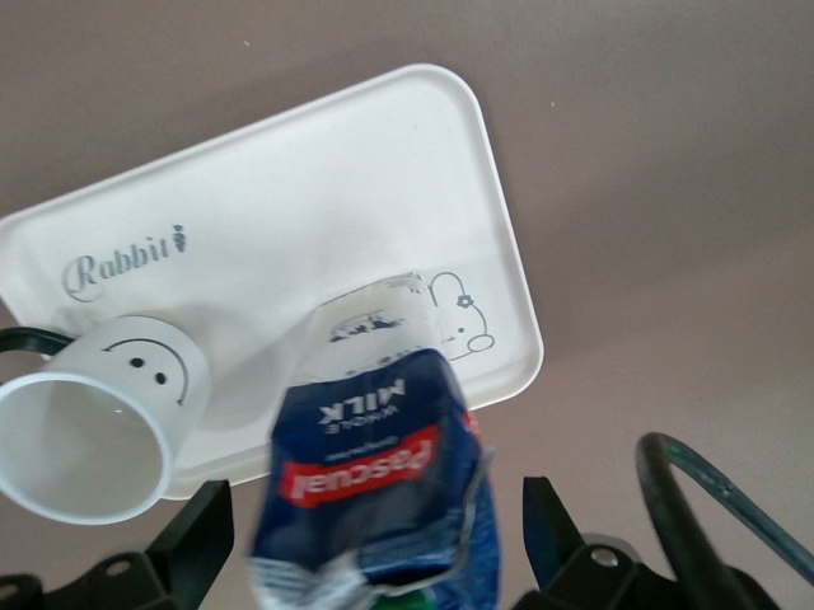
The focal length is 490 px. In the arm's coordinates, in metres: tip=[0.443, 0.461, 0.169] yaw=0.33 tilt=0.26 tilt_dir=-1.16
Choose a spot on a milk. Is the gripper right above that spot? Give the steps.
Milk: pixel (369, 472)
Where the gripper would land: (385, 306)
Gap right in the image ≈ -0.002 m
Gap up in the image ≈ 0.016 m (measured parallel to the ground, though from here the point appears below the landing spot)
Image right, in the arm's axes = (cos(yaw), sin(yaw)) = (cos(0.33), sin(0.33)) = (0.946, 0.324)
Image up, in the arm's axes = (-sin(yaw), cos(yaw)) = (-0.324, 0.946)
Move = gap right × image right + gap up × image up = -0.002 × (0.946, 0.324) + 0.016 × (-0.324, 0.946) = (-0.007, 0.014) m
New position = tip + move = (0.443, 0.461) + (-0.007, 0.014) = (0.436, 0.475) m
Distance to move = √((-0.007)² + 0.014²) = 0.016 m
Lined up (within 0.02 m)? 0.016 < 0.02, so yes
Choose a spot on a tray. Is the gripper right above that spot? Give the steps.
Tray: pixel (318, 191)
Where the gripper would land: (385, 306)
Gap right in the image ≈ -0.037 m
Gap up in the image ≈ 0.074 m
Image right, in the arm's axes = (cos(yaw), sin(yaw)) = (cos(0.33), sin(0.33)) = (0.946, 0.324)
Image up, in the arm's axes = (-sin(yaw), cos(yaw)) = (-0.324, 0.946)
Move = gap right × image right + gap up × image up = -0.037 × (0.946, 0.324) + 0.074 × (-0.324, 0.946) = (-0.059, 0.058) m
New position = tip + move = (0.443, 0.461) + (-0.059, 0.058) = (0.384, 0.519) m
Distance to move = √((-0.059)² + 0.058²) = 0.083 m
Lined up (within 0.02 m)? 0.083 ≥ 0.02, so no
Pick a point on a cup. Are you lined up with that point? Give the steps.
Cup: pixel (89, 432)
Where the gripper would land: (385, 306)
Gap right in the image ≈ -0.172 m
Gap up in the image ≈ -0.055 m
Image right, in the arm's axes = (cos(yaw), sin(yaw)) = (cos(0.33), sin(0.33)) = (0.946, 0.324)
Image up, in the arm's axes = (-sin(yaw), cos(yaw)) = (-0.324, 0.946)
Move = gap right × image right + gap up × image up = -0.172 × (0.946, 0.324) + (-0.055) × (-0.324, 0.946) = (-0.145, -0.108) m
New position = tip + move = (0.443, 0.461) + (-0.145, -0.108) = (0.298, 0.353) m
Distance to move = √((-0.145)² + (-0.108)²) = 0.181 m
Lined up (within 0.02 m)? 0.181 ≥ 0.02, so no
